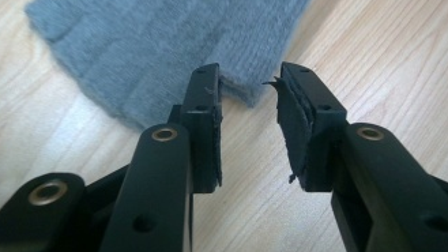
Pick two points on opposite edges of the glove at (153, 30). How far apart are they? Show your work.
Actual span ≈ 12.6 cm
Opposite edges: (36, 30), (293, 30)
Apparent span = 293 − 36 = 257 px
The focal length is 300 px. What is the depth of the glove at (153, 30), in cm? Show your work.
Distance from the camera = focal length × actual span / apparent span = 300 × 12.6 / 257 = 14.7 cm
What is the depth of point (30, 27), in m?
0.153
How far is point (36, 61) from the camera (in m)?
0.149
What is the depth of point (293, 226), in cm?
13.6
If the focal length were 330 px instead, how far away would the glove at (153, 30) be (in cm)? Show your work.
Distance from the camera = focal length × actual span / apparent span = 330 × 12.6 / 257 = 16.2 cm
